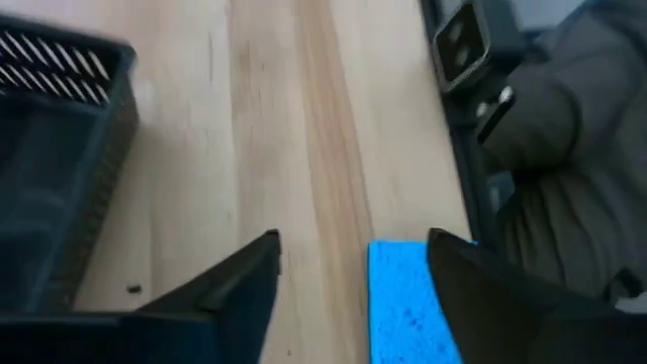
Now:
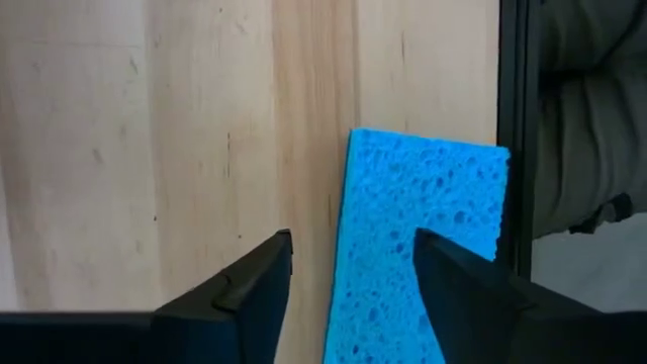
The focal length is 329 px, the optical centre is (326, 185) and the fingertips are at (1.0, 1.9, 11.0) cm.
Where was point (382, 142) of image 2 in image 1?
[391, 248]
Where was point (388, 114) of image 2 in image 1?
[392, 231]
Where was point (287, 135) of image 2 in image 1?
[327, 250]
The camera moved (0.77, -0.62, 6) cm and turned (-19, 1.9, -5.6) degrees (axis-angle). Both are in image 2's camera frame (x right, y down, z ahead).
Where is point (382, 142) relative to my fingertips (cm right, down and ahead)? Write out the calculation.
Match in image 1: (391, 248)
Lens distortion: small
Without the rotation = (391, 248) rotated by (19, -1.9, 5.6) degrees = (378, 143)
Shift in x = 378 - 382 = -4 px, too small to triangulate
Depth ~ 11.0 cm
Right of the camera = (x - centre x) * depth / focal length = (382 - 326) * 11.0 / 329 = 1.9 cm
Down from the camera = (y - centre y) * depth / focal length = (142 - 185) * 11.0 / 329 = -1.4 cm
From the fingertips = (right, down, depth) - fingertips = (1.9, -1.4, 11.0) - (1.0, 1.9, 11.0) = (0.9, -3.3, 0.0) cm
If I closed now, would that point be between the fingertips? no
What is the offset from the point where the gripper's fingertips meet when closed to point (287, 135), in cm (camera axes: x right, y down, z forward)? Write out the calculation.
Match in image 1: (327, 250)
Lens distortion: small
Without the rotation = (327, 250) rotated by (19, -1.9, 5.6) degrees = (315, 139)
Shift in x = 315 - 287 = 28 px
Pixels from centre = 315 - 326 = -11 px
Depth = (focal length * move right - pixels from centre * move ahead) / shift = (329 * 0.77 - (-11) * 6) / 28 = (253.33 - (-66)) / 28 = 319.33 / 28 = 11.4 cm
Right of the camera = (x - centre x) * depth / focal length = (287 - 326) * 11.4 / 329 = -1.4 cm
Down from the camera = (y - centre y) * depth / focal length = (135 - 185) * 11.4 / 329 = -1.7 cm
From the fingertips = (right, down, depth) - fingertips = (-1.4, -1.7, 11.4) - (1.0, 1.9, 11.0) = (-2.4, -3.6, 0.4) cm
If I closed now, would that point be between the fingertips? no
